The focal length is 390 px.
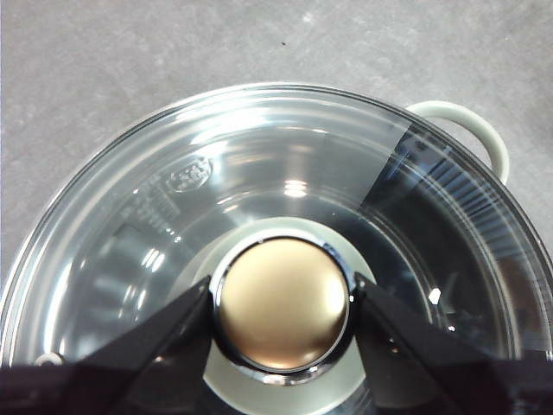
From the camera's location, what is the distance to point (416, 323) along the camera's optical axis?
9.7 cm

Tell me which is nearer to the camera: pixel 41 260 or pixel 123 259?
pixel 41 260

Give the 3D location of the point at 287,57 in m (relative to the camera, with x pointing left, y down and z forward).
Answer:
(-0.004, -0.148, 0.386)

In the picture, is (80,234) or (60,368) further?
(80,234)

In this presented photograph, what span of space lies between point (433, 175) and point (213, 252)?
126 mm

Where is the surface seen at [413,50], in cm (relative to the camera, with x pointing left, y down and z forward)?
(-12.8, -15.4, 38.6)

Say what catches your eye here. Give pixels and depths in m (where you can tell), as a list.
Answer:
- knob (282,312): 0.117 m
- lid (260,199)

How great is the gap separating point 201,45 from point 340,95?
238 mm

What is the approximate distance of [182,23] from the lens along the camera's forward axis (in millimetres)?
402

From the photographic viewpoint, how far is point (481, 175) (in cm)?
19.9

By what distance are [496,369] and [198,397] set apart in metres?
0.10

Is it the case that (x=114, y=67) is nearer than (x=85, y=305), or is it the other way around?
(x=85, y=305)

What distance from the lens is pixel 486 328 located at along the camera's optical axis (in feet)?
0.63

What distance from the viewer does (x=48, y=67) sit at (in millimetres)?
392

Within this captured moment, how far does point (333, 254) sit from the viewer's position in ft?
0.40

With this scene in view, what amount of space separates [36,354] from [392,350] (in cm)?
15.8

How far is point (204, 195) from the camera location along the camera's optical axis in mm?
226

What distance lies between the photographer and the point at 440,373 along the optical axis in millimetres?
85
